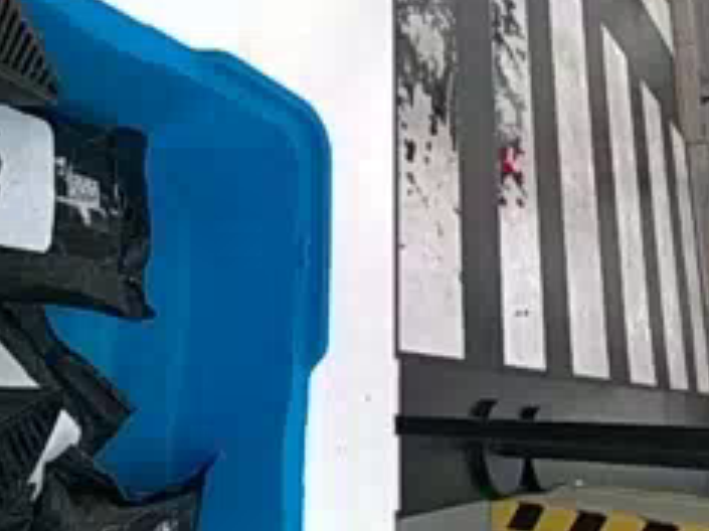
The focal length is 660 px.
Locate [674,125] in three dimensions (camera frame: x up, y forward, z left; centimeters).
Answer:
(122.8, 595.8, -275.4)

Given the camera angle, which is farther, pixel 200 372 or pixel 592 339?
pixel 592 339

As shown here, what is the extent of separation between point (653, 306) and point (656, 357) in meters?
0.332

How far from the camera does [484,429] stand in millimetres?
1517

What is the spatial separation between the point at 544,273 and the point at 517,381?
59.7 cm

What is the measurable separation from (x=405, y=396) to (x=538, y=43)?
7.041 feet

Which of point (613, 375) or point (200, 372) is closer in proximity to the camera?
point (200, 372)

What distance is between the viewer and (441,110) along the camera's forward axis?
234.1 centimetres

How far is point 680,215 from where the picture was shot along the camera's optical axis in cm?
562.3

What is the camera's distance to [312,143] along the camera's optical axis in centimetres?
31.2

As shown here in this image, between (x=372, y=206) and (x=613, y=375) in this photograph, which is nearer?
(x=372, y=206)

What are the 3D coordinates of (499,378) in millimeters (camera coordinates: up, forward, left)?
(-411, 2474, -517)

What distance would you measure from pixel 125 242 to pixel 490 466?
86.61 inches

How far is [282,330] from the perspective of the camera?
0.969 ft

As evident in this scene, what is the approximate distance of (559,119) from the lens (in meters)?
3.417

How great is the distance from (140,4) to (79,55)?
0.354 ft

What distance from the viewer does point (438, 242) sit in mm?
2202

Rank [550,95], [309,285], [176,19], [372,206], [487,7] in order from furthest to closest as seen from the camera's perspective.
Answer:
[550,95] > [487,7] > [372,206] > [176,19] > [309,285]

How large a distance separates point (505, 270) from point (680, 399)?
2937 mm

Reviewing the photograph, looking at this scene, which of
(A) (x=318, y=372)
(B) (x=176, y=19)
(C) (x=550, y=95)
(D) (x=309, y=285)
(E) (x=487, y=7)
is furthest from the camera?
(C) (x=550, y=95)

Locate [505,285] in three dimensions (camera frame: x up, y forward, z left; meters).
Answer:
(-0.073, 2.608, -0.571)

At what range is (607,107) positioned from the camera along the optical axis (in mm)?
4230

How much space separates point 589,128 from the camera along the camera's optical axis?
3.843 m
